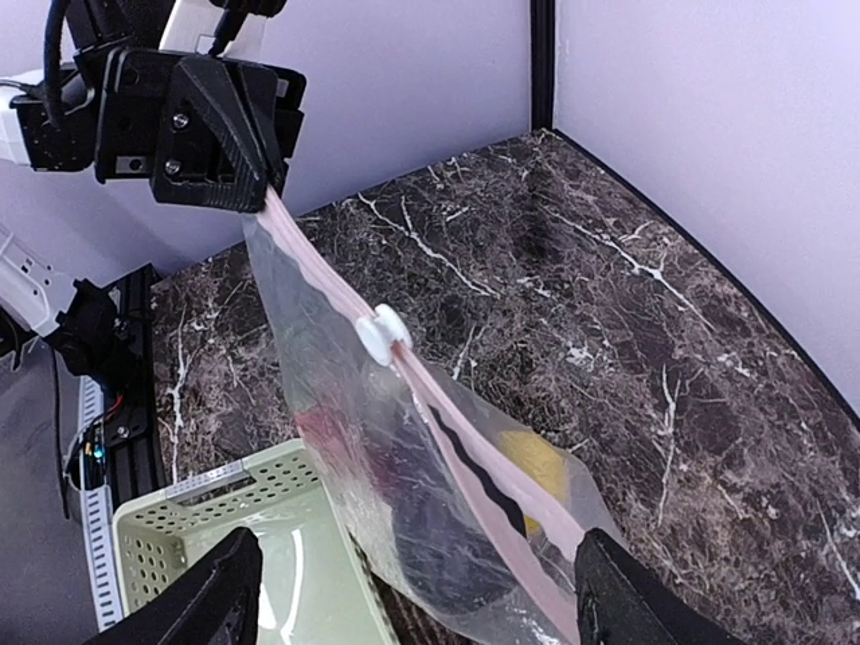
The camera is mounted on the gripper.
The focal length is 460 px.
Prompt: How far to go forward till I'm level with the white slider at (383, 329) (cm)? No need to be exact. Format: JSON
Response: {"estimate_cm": 5}

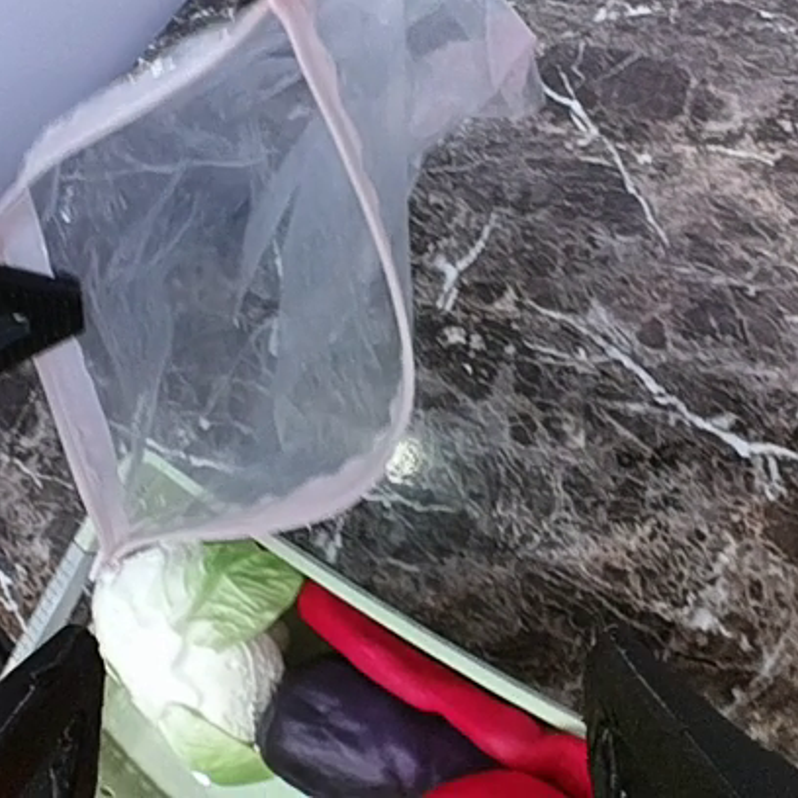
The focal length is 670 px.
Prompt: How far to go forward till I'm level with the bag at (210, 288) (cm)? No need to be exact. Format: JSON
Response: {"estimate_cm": 11}

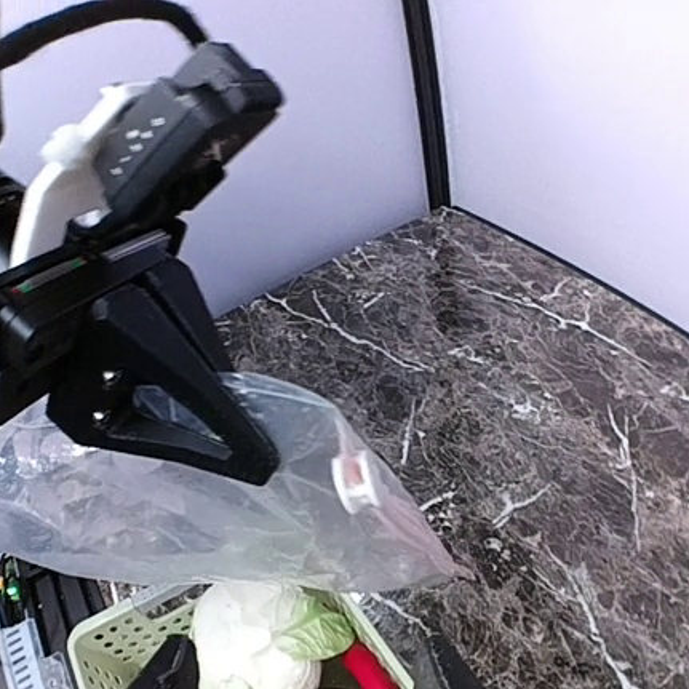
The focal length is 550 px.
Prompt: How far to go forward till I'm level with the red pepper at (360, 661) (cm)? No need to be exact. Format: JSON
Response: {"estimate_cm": 16}

